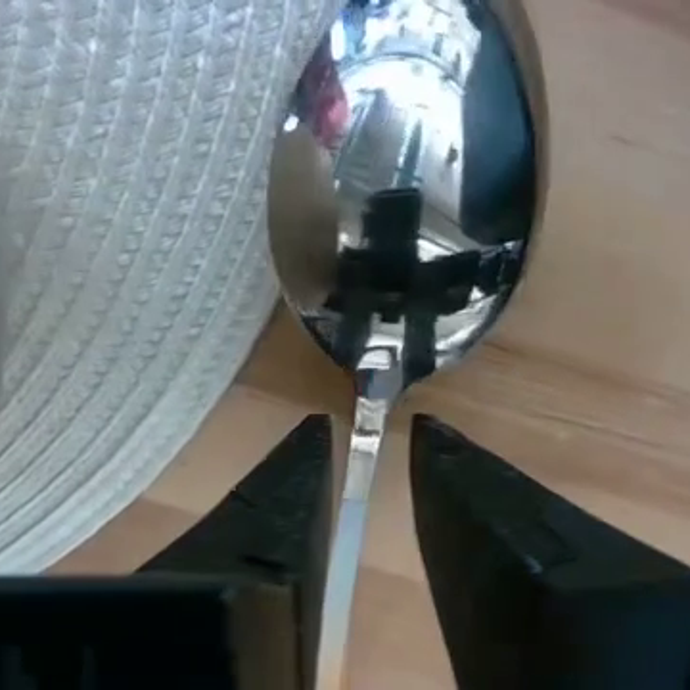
> My hand camera: how far up or down to the spoon at pixel (x=407, y=211) from my aim, in millimeters?
That's 43 mm up, gripper frame.
